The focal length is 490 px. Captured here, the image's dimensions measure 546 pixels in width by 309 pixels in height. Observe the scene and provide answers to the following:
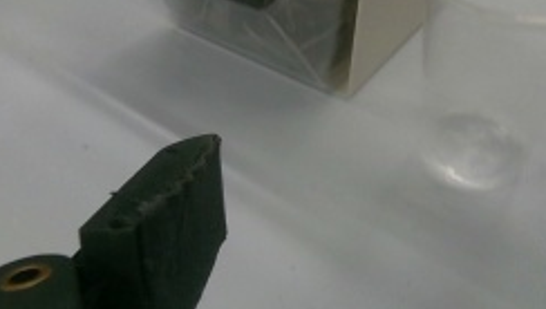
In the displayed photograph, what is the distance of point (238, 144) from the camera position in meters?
0.24

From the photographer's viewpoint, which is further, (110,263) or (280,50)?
(280,50)

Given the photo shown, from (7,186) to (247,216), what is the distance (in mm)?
112

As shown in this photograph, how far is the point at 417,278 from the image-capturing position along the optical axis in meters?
0.18

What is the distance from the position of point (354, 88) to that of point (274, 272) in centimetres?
10.6

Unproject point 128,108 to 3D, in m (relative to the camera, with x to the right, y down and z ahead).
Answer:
(-0.073, -0.024, 0.264)

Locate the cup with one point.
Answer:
(520, 5)

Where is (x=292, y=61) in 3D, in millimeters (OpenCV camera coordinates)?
(10, -45, 237)

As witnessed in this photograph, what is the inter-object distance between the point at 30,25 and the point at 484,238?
0.977ft

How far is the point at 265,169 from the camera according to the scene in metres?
0.23

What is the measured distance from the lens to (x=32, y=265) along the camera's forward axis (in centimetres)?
7.0

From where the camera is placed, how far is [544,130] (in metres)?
0.22

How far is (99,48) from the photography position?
0.990 ft

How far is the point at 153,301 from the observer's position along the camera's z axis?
71mm

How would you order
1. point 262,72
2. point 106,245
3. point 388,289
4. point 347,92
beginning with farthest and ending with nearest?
point 262,72 → point 347,92 → point 388,289 → point 106,245

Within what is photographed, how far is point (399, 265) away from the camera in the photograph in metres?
0.19

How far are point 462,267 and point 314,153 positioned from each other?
0.274 feet

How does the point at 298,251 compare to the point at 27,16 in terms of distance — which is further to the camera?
the point at 27,16
